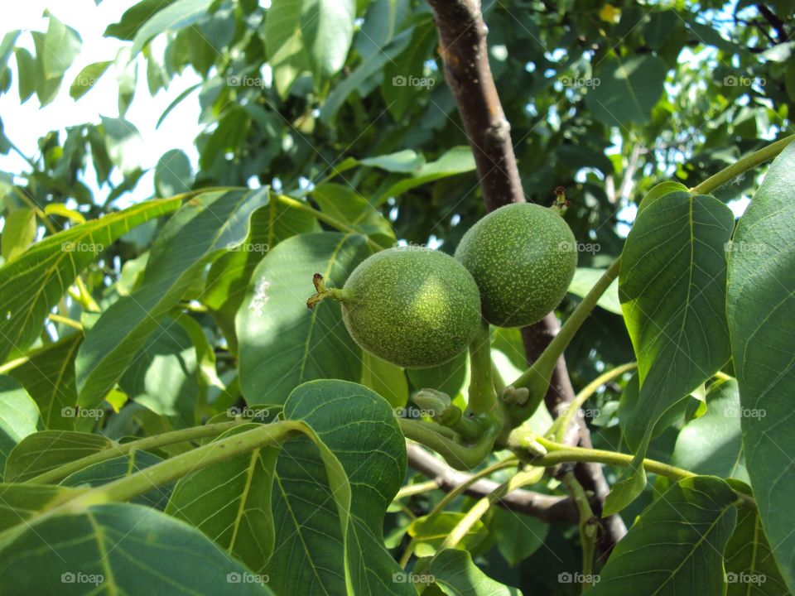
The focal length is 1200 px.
Is it the brown branch seen at (485, 487) or the green leaf seen at (673, 300) that's farther from the camera? Answer in JSON.
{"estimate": "brown branch"}
Compute the norm of the vector from the green leaf seen at (673, 300) to the green walnut seen at (409, 306). (Unit: inches) Answer in JSON.
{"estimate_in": 2.8}
Which one is more distant from the lens: the green walnut seen at (409, 306) or the spot at (26, 290)? Answer in JSON.
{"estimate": "spot at (26, 290)"}
How far do you reckon the spot at (43, 447) is from the brown branch seen at (485, 487), in inches? Answer in JSON.
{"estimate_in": 8.0}
Is the spot at (504, 353) located more distant from the camera compared to the spot at (43, 447)? Answer in JSON.
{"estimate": true}
What depth does the camera see the spot at (266, 314) at, in inches? Answer in JSON.
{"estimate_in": 15.1}
Give an estimate of the distance between the spot at (266, 314) and the spot at (26, 290). (Unit: inches) Answer in JSON.
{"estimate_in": 3.4}
